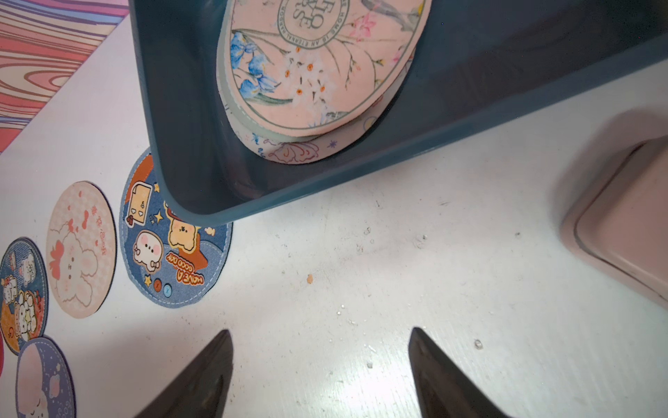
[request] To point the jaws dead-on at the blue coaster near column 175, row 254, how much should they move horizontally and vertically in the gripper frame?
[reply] 16.6 cm to the left / 7.1 cm down
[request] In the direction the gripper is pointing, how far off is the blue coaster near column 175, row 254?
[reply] approx. 14.7 cm
